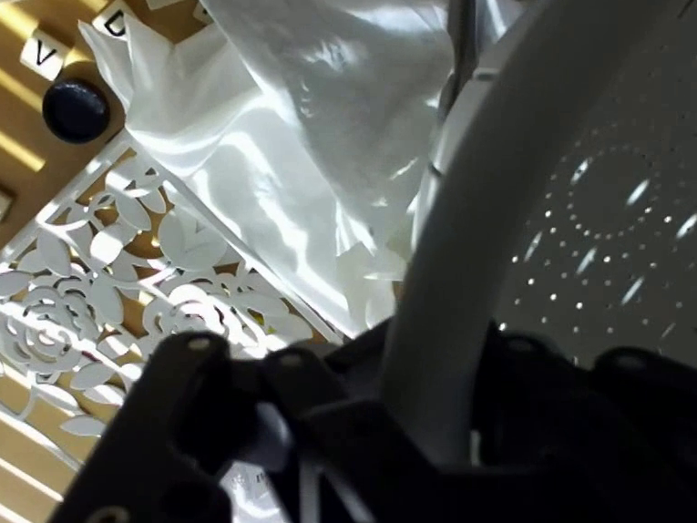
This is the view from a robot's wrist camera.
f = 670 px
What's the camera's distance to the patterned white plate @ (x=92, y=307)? 32.8cm
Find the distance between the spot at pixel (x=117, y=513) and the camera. 8.3cm
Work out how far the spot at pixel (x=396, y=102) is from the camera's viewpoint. 28.1cm
